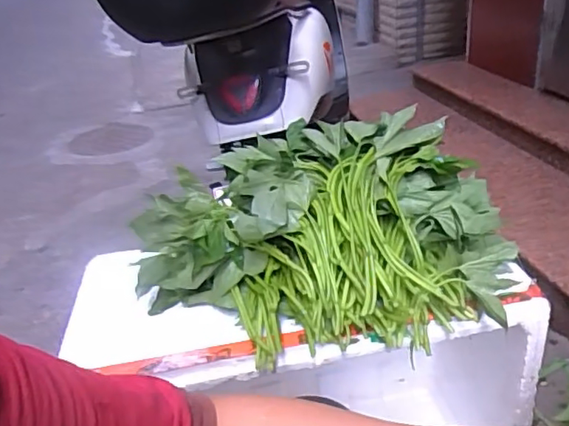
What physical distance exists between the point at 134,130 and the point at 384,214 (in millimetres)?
2180

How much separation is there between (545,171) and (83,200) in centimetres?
152.5

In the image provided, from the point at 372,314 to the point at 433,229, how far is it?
14.9 centimetres

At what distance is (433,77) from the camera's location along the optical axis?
7.137 feet

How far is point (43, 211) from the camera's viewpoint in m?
2.044

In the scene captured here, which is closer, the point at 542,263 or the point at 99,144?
the point at 542,263

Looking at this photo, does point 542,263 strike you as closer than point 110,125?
Yes

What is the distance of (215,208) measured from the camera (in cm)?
70.2

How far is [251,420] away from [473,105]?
1813 millimetres

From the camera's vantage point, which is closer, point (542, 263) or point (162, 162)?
point (542, 263)

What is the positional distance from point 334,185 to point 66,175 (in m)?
1.839

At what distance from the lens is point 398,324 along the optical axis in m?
0.628

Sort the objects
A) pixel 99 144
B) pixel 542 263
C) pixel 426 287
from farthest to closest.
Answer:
1. pixel 99 144
2. pixel 542 263
3. pixel 426 287

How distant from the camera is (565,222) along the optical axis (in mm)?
1363

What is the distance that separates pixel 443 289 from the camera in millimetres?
631

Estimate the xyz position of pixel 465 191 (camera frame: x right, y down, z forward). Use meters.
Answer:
(0.223, -0.027, 0.691)

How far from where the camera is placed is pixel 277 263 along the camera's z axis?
68.0 centimetres

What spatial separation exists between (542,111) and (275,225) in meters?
1.463

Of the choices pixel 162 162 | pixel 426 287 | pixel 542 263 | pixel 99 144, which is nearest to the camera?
pixel 426 287

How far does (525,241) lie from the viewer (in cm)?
129.8

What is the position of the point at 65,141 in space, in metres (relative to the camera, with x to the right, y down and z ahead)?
(-0.907, -0.296, 2.468)

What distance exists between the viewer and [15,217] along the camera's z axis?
6.725ft

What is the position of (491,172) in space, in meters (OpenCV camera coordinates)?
(0.604, -0.120, 1.634)
